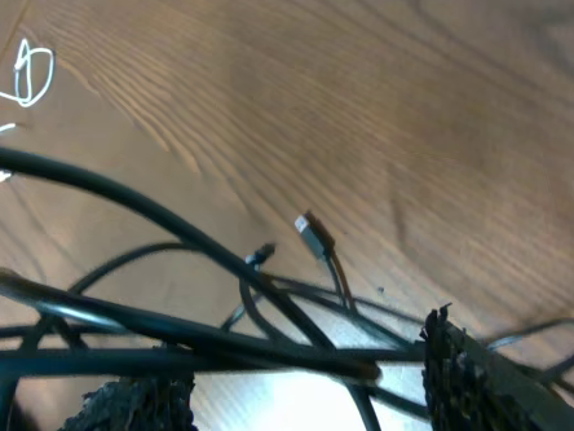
Question: how far away is the point at [490, 118] from the camera in this shot
Options: 21 cm | 31 cm | 14 cm | 9 cm
Answer: 31 cm

Question: How far from the point at [22, 22] is the point at [230, 181]?
Options: 54 cm | 110 cm | 26 cm
Answer: 54 cm

Question: distance camera the point at [230, 181]
Options: 64 cm | 42 cm | 98 cm | 28 cm
Answer: 42 cm

Question: From where this photo was taken, how far away is the point at [541, 22]?
Options: 16 cm | 30 cm
Answer: 30 cm

